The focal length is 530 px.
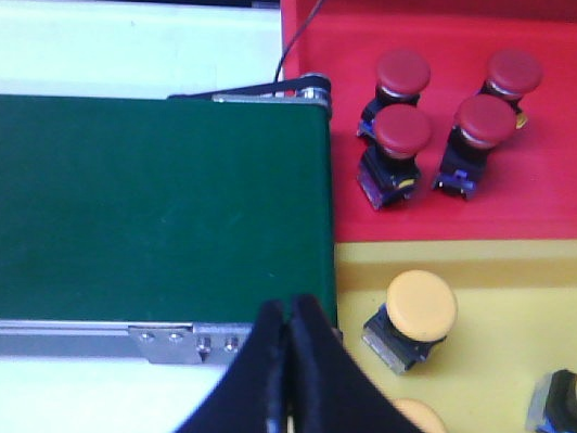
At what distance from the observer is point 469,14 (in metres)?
0.491

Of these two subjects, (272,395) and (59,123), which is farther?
(59,123)

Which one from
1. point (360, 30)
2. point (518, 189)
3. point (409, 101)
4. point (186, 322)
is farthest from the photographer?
point (360, 30)

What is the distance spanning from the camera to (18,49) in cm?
45.7

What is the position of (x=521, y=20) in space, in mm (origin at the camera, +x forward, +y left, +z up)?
(497, -217, 183)

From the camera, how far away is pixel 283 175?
326 millimetres

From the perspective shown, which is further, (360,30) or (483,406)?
(360,30)

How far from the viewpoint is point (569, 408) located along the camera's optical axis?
295 millimetres

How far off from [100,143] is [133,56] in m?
0.162

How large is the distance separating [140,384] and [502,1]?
0.438 meters

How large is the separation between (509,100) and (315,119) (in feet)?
0.451

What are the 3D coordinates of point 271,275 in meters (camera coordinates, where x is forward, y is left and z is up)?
(0.296, 0.009, -0.032)

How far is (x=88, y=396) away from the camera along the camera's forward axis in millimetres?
329

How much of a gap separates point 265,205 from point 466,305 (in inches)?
6.18

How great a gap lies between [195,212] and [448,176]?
18.7 centimetres

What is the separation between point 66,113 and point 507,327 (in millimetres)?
316

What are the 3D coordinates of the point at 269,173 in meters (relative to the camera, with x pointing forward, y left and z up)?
(0.326, 0.012, 0.027)

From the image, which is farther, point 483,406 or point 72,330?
point 483,406

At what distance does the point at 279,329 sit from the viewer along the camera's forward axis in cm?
9.8

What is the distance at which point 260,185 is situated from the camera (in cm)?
32.2

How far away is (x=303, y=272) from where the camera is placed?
0.297m

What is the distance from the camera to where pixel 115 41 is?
1.528 ft

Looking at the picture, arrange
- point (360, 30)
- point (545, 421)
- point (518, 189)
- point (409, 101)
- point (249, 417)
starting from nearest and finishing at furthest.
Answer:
point (249, 417) < point (545, 421) < point (409, 101) < point (518, 189) < point (360, 30)
